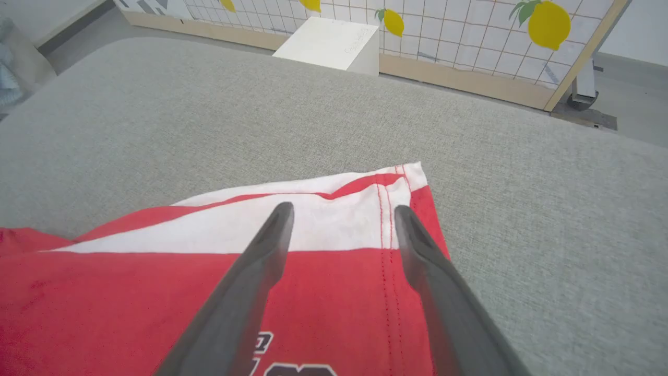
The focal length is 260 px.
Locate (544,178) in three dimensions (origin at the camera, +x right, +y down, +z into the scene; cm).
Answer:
(13.9, -0.5, 16.6)

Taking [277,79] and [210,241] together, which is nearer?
[210,241]

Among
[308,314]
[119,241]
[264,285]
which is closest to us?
[264,285]

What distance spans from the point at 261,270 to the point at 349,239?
72 mm

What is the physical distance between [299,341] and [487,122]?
20.1cm

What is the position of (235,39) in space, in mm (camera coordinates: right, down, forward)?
(-393, -588, 1017)

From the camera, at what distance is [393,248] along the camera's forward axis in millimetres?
137

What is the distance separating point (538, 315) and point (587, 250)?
5.0 cm

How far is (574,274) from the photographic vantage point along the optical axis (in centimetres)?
13.2

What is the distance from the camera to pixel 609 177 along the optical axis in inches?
6.36

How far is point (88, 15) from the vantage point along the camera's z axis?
133.6 cm

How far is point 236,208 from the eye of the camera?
0.518 ft

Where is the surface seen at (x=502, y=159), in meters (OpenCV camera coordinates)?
(0.118, -0.019, 0.177)

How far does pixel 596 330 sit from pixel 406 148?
0.14 metres

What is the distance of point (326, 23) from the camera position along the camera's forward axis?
0.74 m

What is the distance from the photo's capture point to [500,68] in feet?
2.04

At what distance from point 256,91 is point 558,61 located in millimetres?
663

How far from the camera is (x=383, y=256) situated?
13.6 cm

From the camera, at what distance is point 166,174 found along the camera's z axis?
8.15 inches

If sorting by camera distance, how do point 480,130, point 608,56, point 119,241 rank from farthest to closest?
1. point 608,56
2. point 480,130
3. point 119,241

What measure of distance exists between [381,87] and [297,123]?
0.291 ft

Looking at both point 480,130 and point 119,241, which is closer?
point 119,241

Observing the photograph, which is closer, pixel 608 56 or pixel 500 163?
pixel 500 163
